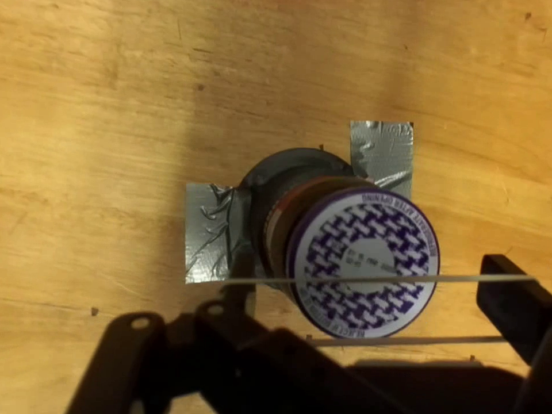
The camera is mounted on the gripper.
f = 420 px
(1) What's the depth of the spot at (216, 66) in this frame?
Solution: Around 28.8 centimetres.
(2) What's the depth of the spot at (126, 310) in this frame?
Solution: Around 29.5 centimetres.
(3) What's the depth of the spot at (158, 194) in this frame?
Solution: Around 29.1 centimetres.
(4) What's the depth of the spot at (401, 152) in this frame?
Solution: Around 31.4 centimetres.
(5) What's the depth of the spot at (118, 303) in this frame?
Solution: Around 29.4 centimetres.
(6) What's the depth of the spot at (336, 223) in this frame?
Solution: Around 17.2 centimetres.
